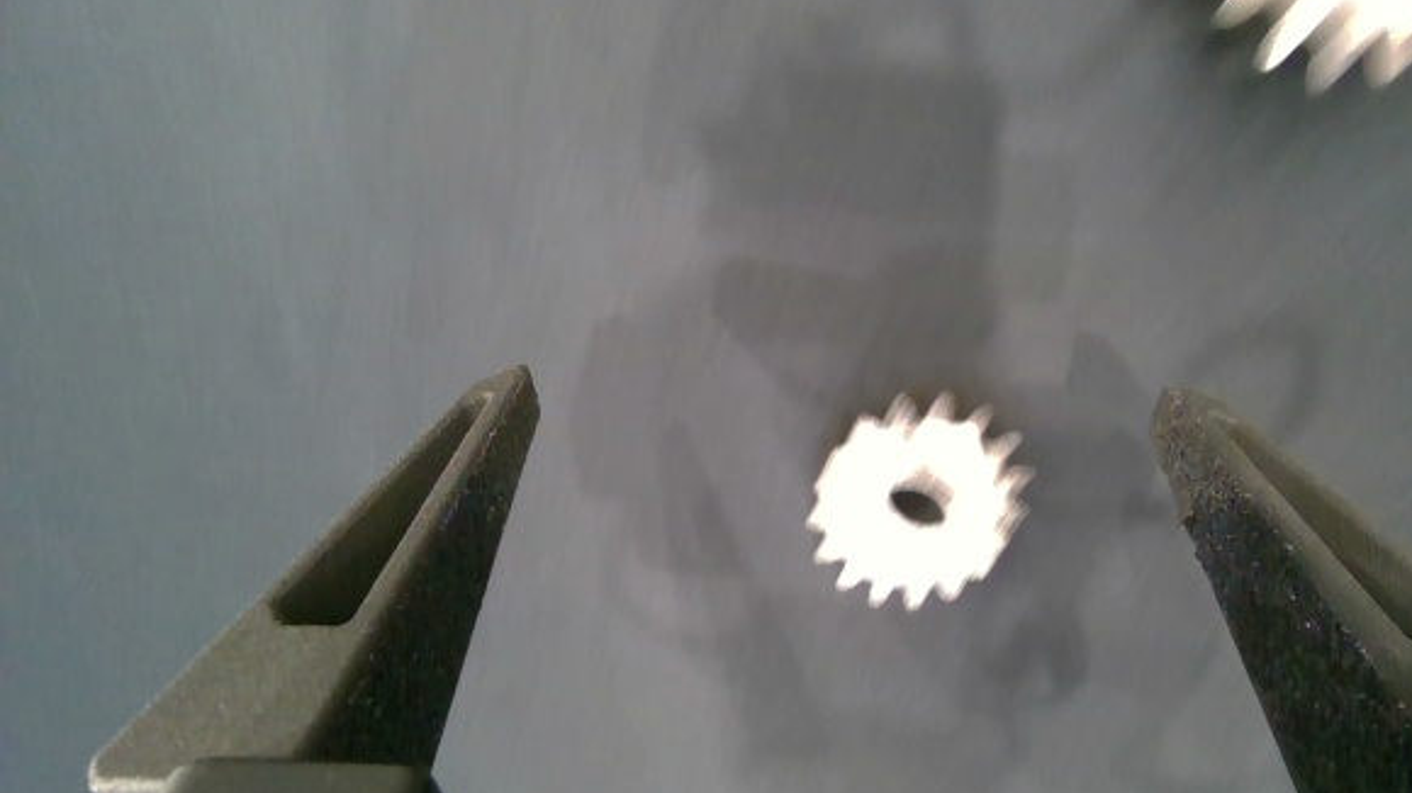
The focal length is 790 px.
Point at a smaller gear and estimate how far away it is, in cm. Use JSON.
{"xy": [916, 514], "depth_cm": 16.9}
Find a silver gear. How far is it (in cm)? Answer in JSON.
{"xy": [1381, 25], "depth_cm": 12.3}
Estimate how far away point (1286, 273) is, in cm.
16.6
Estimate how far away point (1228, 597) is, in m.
0.10
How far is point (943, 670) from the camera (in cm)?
20.7
